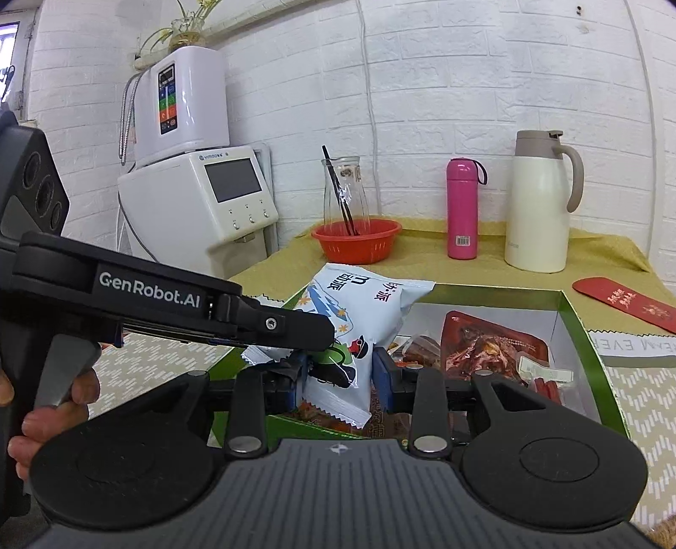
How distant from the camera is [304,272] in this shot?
58.8cm

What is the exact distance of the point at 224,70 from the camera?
0.658 meters

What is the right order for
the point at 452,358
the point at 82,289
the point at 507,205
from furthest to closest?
the point at 507,205
the point at 452,358
the point at 82,289

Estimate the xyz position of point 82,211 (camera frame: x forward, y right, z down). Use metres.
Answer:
(0.732, -0.792, -0.195)

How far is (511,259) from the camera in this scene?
0.531 meters

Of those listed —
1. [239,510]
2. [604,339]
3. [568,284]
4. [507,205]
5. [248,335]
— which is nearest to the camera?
[239,510]

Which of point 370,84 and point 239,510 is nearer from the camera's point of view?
point 239,510

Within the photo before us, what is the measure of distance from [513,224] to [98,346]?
60.6cm

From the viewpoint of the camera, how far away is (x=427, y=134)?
607 mm

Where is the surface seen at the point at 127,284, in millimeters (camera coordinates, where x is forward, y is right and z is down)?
(78, -62, 3)

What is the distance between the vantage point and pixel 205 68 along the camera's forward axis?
603 millimetres

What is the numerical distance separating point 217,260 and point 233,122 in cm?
41.4

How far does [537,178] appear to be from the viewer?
44.9 cm

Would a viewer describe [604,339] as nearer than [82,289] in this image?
No

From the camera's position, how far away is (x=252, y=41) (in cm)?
68.1

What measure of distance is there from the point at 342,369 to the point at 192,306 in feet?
0.241

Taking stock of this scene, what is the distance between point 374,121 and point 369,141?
1.86 inches

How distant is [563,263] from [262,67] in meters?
0.851

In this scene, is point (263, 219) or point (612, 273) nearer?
point (612, 273)

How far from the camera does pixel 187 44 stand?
1.922ft

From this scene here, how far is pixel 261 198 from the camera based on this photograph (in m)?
0.770

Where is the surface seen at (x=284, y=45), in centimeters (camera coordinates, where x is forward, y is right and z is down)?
(65.5, -14.0, -59.1)

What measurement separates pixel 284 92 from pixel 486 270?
636 mm
